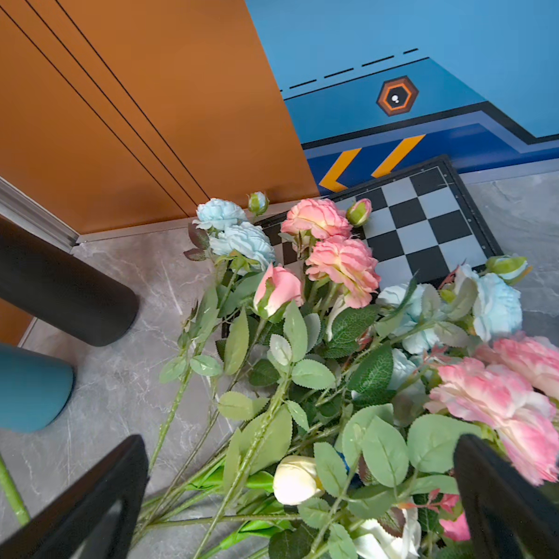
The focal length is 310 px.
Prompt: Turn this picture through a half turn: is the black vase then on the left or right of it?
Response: right

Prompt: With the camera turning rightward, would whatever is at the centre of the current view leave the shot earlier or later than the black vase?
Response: later

